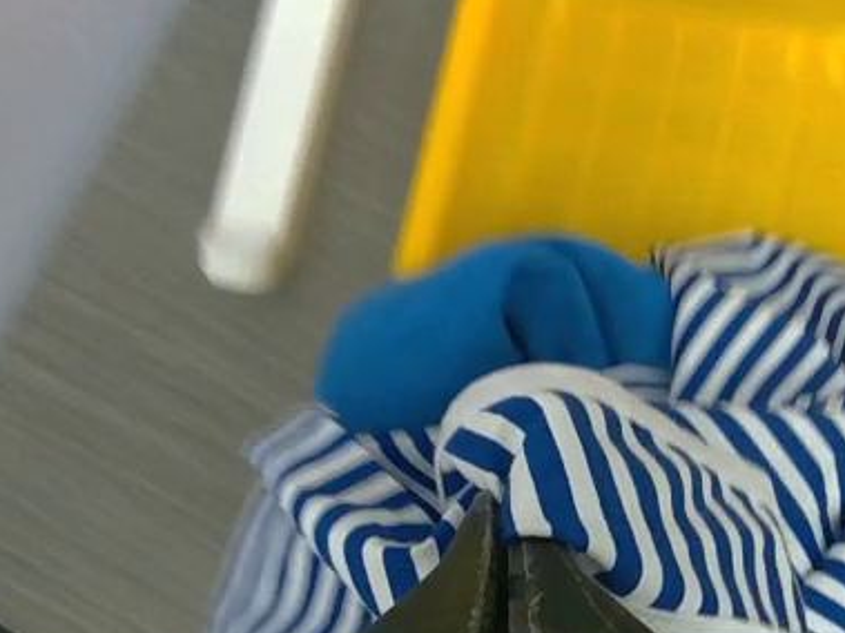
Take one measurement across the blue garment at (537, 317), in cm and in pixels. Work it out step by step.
Actual size ~ 10.2 cm
Edge pixels: (322, 370), (664, 286)
Size in pixels = sqrt((664 - 322)**2 + (370 - 286)**2) = 352 px
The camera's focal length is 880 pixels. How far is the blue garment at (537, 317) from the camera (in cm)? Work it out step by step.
Depth = focal length * actual size / size in pixels = 880 * 10.2 / 352 = 25.5 cm
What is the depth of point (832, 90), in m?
0.339
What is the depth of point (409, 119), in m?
0.363
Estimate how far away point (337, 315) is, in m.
0.359
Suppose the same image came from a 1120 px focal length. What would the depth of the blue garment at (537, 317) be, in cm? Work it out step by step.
Depth = focal length * actual size / size in pixels = 1120 * 10.2 / 352 = 32.5 cm
